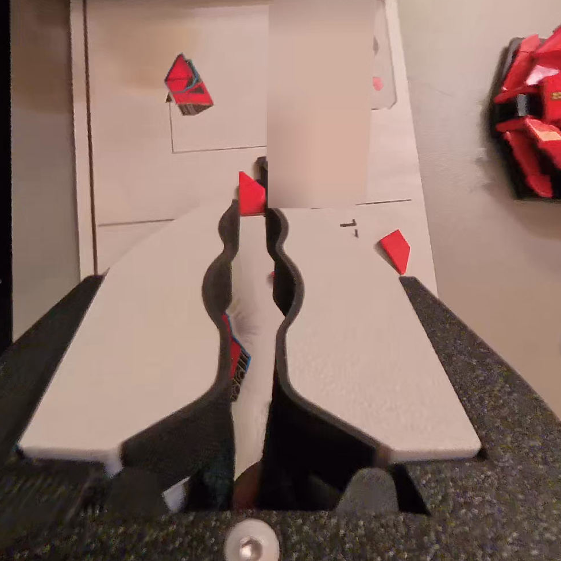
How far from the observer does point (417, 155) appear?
17.3 centimetres

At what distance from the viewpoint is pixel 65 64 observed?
6.50 inches

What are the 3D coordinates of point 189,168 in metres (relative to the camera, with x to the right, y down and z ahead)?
(-0.034, -0.042, 0.166)

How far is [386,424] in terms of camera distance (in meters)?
0.071

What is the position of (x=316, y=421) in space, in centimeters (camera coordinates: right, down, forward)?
(0.5, 2.0, 7.1)

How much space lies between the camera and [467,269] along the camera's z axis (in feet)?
0.566

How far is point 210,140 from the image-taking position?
0.547ft

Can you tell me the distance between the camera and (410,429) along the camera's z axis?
2.77 inches

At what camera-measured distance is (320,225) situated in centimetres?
11.3

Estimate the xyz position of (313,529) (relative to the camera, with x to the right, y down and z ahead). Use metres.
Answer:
(0.004, 0.027, 0.055)

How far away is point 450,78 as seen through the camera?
176 mm

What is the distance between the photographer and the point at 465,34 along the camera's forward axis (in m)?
0.177

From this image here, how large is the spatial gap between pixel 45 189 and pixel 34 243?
2.0 cm
